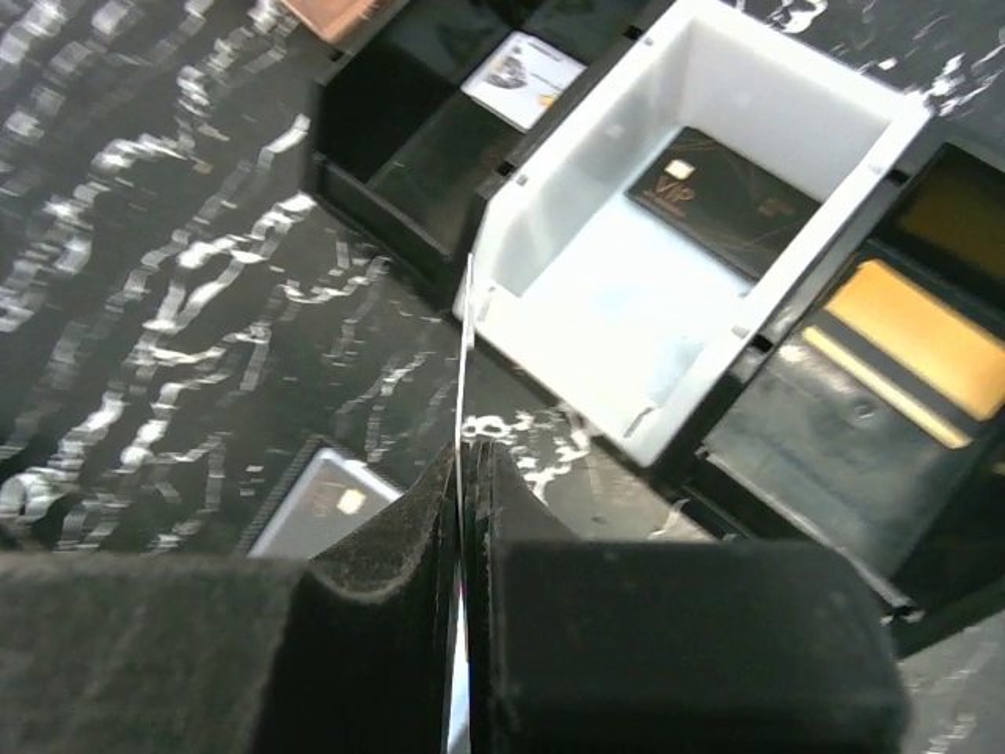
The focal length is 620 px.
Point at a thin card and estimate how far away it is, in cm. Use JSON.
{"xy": [525, 74], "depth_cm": 36.7}
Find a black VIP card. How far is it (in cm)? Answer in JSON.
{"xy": [699, 187], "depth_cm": 32.8}
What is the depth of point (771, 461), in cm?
29.1
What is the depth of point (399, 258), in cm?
32.7
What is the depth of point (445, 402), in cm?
32.8
